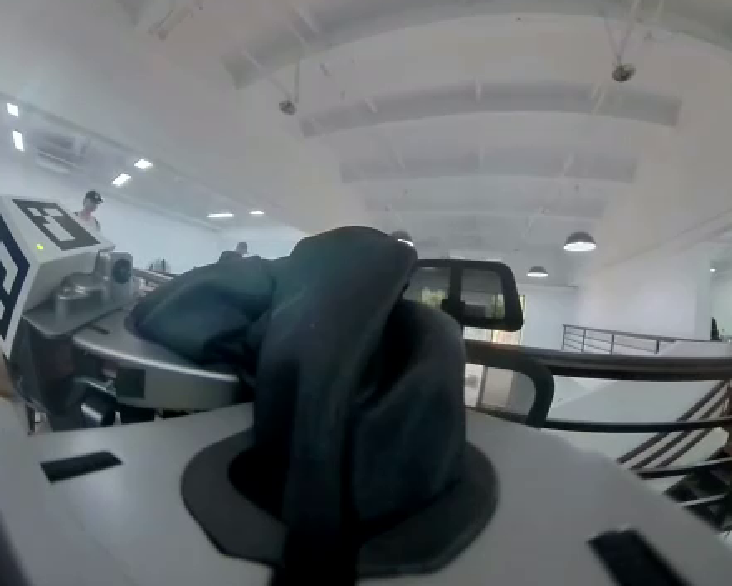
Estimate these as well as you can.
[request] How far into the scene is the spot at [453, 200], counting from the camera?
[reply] 5077 mm, roughly.
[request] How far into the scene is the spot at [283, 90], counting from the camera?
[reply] 2559 mm, roughly.
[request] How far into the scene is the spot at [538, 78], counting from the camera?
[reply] 2030 mm, roughly.
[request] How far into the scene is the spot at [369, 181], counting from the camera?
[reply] 4951 mm, roughly.
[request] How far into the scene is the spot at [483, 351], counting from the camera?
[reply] 623 mm, roughly.
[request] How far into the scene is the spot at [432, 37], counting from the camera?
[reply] 1823 mm, roughly.
